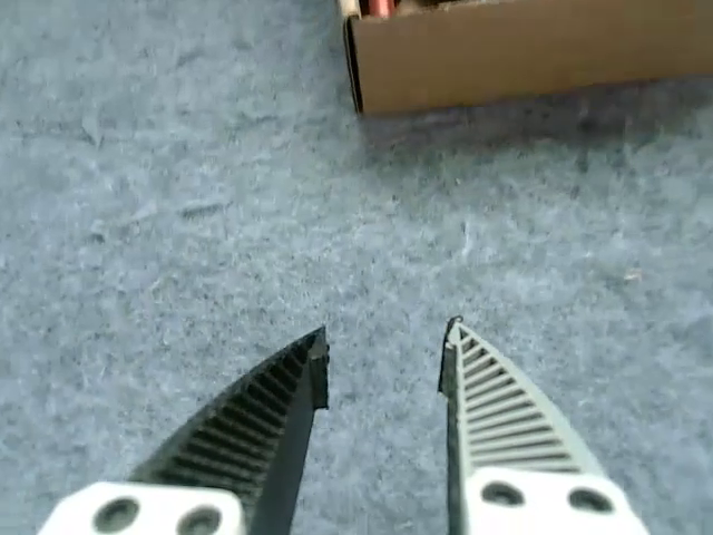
Range to the spot at pixel [287, 205]? In inches, please. Round it. approx. 7 inches
From where this photo was taken, how far away is the spot at pixel [644, 197]? In inches, please. Round it. approx. 7 inches
Measure the spot at pixel [287, 205] to the spot at pixel [488, 476], straight line. In inches, please. Round it. approx. 5 inches
In this picture, how far from the camera is the spot at pixel [602, 225]? In inches, please. Round it. approx. 7 inches
What's the range from the camera to the spot at pixel [488, 476]? In inches, please. Round it. approx. 3 inches
What distance separates the spot at pixel [516, 142] from the camera? In inches, please. Round it. approx. 7 inches
Estimate, in the real 3D scene, the distance from the spot at pixel [516, 142] to the spot at pixel [653, 250]. In inches, please. Round it. approx. 2 inches
How far away from the viewer does the spot at pixel [342, 438] sit? In inches, please. Round it. approx. 6 inches
